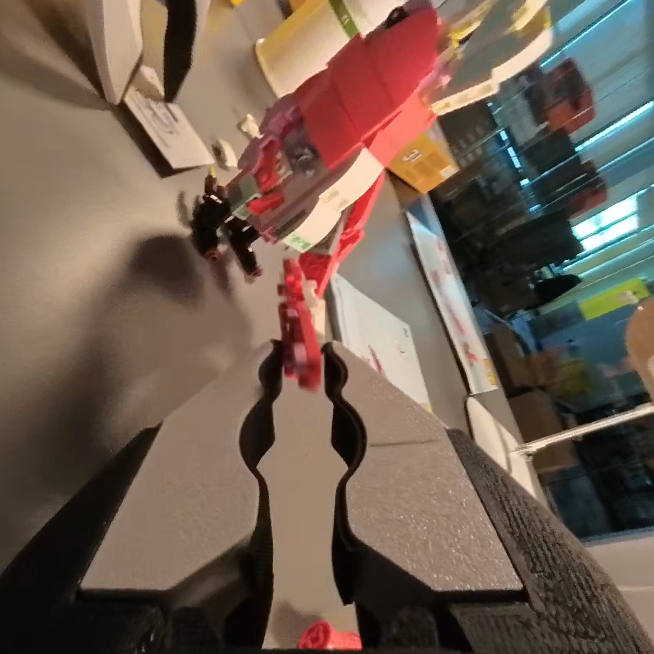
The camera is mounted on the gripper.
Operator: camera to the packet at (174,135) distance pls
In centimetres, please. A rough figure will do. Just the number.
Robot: 24
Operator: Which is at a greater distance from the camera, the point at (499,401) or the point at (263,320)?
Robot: point at (499,401)
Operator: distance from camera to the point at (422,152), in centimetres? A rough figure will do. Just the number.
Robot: 59
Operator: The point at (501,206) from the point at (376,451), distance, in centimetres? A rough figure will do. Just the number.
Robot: 480
